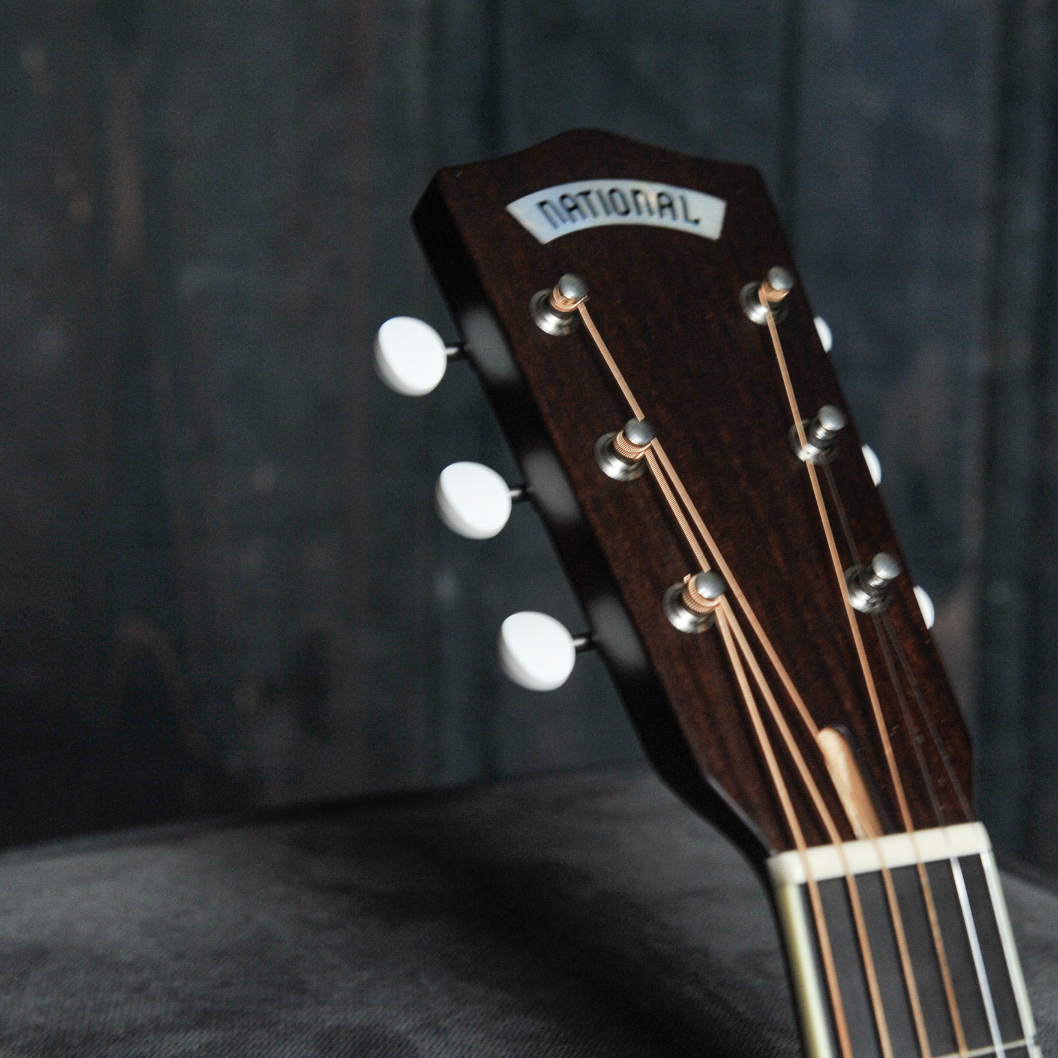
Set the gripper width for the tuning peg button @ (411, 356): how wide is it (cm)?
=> My estimate is 1.7 centimetres.
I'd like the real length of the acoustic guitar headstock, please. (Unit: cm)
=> around 16.0 centimetres
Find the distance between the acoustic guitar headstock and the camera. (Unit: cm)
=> Depth: 44.2 centimetres.
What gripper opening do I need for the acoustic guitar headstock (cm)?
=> Roughly 8.3 centimetres.
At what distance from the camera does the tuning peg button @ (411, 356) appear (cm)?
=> Somewhere near 43.7 centimetres.
